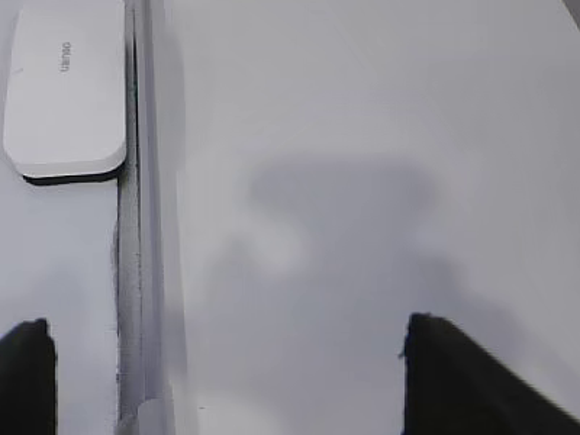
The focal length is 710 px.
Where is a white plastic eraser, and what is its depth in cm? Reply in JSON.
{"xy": [65, 87], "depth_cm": 36.9}
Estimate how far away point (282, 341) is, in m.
0.333
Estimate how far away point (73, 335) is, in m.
0.323
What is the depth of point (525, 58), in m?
0.448
